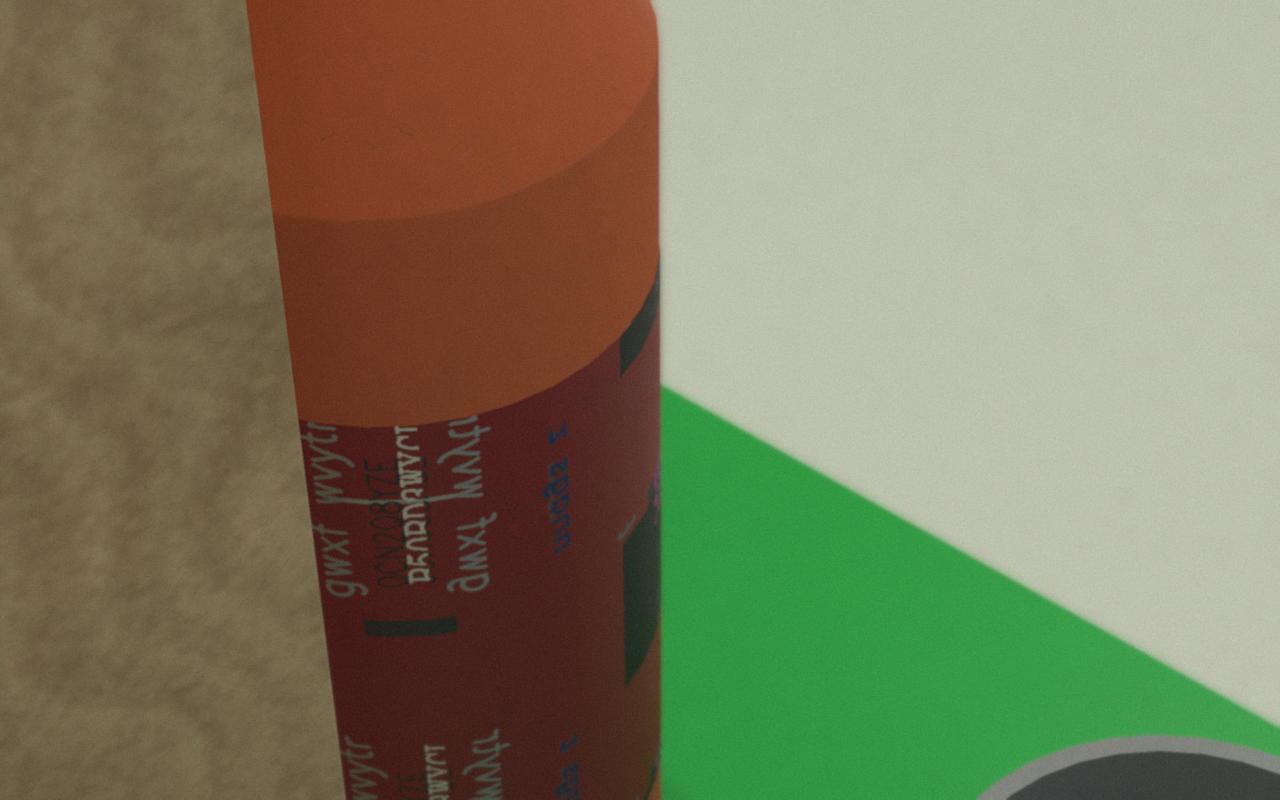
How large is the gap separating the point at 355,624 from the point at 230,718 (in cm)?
7.2

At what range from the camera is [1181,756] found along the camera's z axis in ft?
1.309

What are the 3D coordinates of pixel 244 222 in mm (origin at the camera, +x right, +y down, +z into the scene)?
(-40, -18, 280)

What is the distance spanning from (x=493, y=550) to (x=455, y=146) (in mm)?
70

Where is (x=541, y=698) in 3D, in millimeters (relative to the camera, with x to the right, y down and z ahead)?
(-15, 45, 414)

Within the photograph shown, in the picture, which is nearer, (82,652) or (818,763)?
(82,652)

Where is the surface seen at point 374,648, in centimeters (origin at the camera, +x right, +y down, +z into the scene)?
(-3.8, 3.6, 39.8)

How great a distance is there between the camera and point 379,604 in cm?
39.2

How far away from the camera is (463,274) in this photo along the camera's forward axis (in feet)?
1.157

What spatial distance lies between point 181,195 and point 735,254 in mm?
1537

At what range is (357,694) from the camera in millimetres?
406

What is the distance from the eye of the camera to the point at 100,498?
11.46 inches

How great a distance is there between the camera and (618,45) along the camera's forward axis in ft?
1.172

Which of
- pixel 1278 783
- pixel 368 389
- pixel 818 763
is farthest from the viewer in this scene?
pixel 818 763

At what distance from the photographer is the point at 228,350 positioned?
28.9 cm

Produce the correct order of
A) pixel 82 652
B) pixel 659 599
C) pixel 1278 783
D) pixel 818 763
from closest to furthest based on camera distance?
pixel 82 652, pixel 1278 783, pixel 659 599, pixel 818 763

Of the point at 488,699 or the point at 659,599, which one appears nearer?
the point at 488,699

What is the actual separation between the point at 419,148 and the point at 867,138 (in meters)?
1.571

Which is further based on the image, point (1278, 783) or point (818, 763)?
point (818, 763)

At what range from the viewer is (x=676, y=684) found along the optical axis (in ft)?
1.747

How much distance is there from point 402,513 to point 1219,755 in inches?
4.86

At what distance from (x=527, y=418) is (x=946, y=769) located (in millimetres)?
173

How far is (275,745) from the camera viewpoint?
332 millimetres
